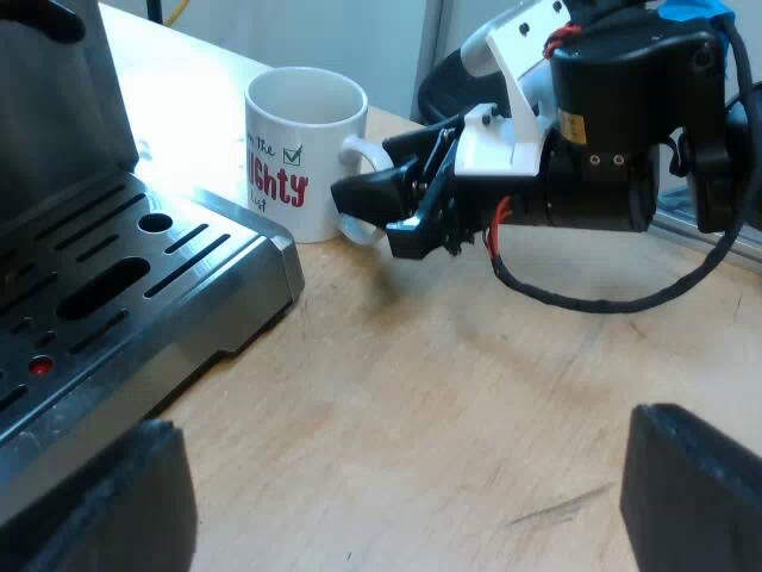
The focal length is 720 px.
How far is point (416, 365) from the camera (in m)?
0.435
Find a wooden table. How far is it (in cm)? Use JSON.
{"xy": [476, 417], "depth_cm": 41.0}
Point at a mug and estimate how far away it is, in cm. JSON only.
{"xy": [304, 143], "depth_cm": 45.2}
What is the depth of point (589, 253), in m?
0.542
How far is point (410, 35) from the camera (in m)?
1.164
